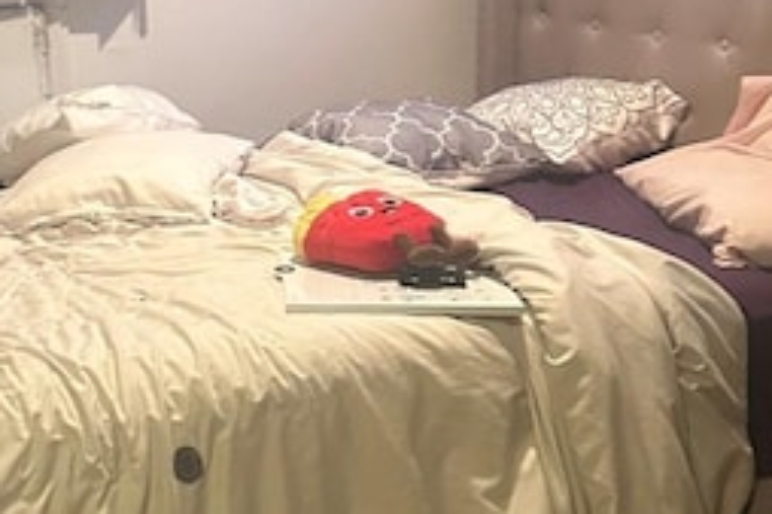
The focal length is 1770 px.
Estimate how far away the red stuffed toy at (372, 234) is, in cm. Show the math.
Opposite edges: (293, 243), (473, 248)
Real span ≈ 28.9 cm
Apparent span = √((473 - 293)² + (248 - 243)²) = 180 px
Distance from the camera = focal length · real span / apparent span = 1770 · 28.9 / 180 = 284.2 cm
